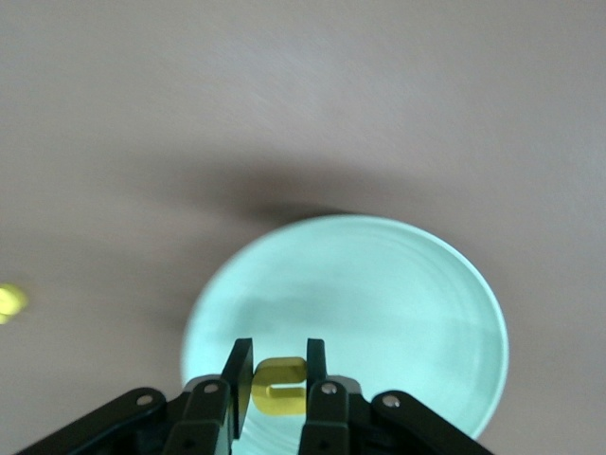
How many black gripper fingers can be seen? Two
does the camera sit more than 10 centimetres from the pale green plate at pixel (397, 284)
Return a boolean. true
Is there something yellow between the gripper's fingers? Yes, a yellow object is between the fingers.
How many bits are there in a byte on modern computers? Eight bits
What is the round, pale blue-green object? A plate or shallow dish
